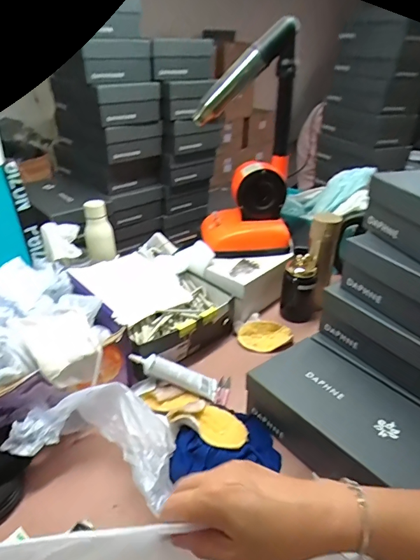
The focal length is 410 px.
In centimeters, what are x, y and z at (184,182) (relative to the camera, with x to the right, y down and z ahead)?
(-7.7, -28.9, 123.0)

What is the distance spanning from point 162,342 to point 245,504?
0.50m

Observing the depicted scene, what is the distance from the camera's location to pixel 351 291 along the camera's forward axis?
71.3 centimetres

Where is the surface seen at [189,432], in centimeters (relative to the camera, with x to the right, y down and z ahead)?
(-3.3, 25.0, 67.7)

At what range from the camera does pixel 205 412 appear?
693 mm

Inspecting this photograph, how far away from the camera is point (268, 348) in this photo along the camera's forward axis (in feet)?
2.92

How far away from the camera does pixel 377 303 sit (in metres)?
0.68

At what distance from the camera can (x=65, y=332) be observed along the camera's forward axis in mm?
681

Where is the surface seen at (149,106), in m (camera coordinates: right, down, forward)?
(-0.155, -0.446, 1.063)

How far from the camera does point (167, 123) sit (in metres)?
1.11

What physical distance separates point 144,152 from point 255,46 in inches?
16.39

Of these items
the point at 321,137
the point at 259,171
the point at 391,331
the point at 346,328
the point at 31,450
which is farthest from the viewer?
the point at 321,137

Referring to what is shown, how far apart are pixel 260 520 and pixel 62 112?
1.14 metres

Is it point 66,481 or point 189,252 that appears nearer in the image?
point 66,481

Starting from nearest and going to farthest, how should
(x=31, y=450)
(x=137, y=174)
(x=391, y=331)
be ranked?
(x=31, y=450) → (x=391, y=331) → (x=137, y=174)

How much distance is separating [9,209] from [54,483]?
49.4 centimetres

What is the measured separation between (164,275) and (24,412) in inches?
16.82

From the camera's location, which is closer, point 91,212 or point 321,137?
point 91,212

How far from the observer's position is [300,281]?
0.91m

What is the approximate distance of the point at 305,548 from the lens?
11.37 inches

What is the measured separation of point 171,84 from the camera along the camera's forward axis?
1061mm

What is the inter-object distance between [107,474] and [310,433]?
325mm

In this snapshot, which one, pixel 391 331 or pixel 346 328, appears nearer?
pixel 391 331
